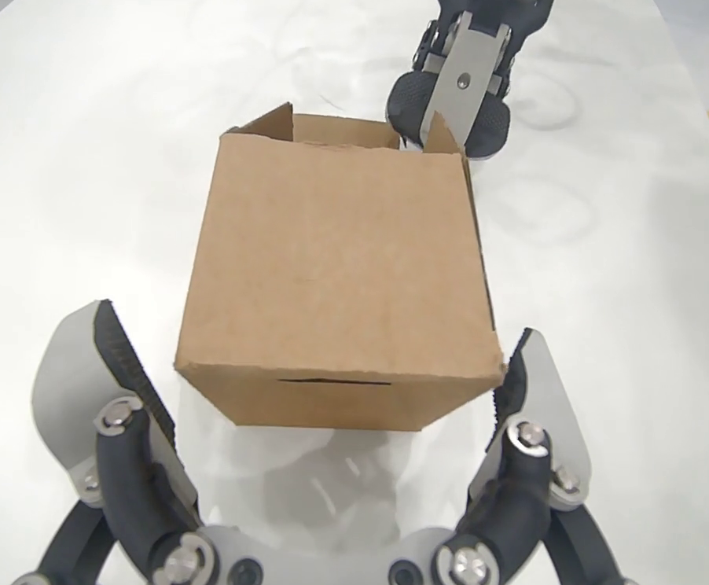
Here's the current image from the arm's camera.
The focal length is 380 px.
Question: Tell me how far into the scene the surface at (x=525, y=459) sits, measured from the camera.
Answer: 3.1 in

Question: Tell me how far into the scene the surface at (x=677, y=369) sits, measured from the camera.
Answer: 7.7 in

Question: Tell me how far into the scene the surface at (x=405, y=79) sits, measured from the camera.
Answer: 7.9 in

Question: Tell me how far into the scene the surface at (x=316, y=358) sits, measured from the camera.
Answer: 3.4 in

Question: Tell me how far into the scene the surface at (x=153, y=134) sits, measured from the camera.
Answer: 9.0 in

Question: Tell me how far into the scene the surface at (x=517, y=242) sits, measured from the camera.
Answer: 8.8 in

